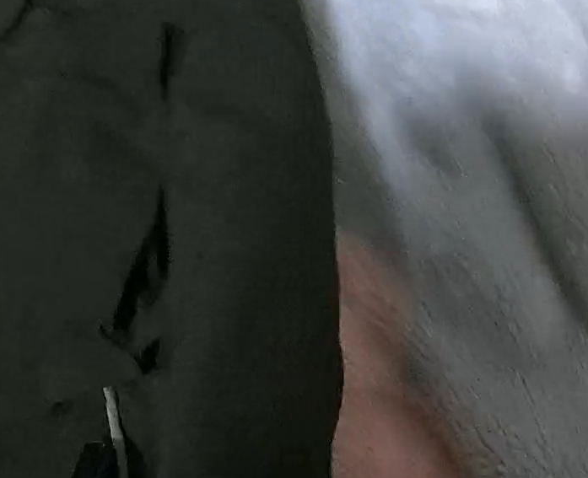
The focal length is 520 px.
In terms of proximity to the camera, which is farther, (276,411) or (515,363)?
(515,363)

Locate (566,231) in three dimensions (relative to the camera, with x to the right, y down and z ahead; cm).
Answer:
(6.2, -0.4, 10.7)

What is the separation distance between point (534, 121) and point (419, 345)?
0.06 metres

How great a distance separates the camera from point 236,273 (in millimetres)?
96

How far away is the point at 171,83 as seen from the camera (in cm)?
12.3

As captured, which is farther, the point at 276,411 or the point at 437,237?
the point at 437,237

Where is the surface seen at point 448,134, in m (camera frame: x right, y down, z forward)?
(0.036, -0.025, 0.116)

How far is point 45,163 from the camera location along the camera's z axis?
0.436ft

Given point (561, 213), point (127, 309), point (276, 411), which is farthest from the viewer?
point (127, 309)

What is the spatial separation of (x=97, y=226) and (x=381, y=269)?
71 mm

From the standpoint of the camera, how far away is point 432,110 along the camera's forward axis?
0.12 metres

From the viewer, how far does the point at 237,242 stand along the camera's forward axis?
0.10 metres

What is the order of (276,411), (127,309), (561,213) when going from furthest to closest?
(127,309)
(561,213)
(276,411)

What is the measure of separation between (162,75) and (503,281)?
9.6cm

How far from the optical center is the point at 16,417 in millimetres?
134

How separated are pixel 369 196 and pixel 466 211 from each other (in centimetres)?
2.3

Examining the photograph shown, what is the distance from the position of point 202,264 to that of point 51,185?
60 millimetres

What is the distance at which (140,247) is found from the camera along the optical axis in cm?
12.4

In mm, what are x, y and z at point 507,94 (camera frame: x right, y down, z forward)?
(51, -35, 113)

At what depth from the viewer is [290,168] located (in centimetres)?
10.5

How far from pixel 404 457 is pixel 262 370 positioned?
4.8 centimetres

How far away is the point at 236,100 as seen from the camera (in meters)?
0.11

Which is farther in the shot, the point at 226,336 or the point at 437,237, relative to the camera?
the point at 437,237
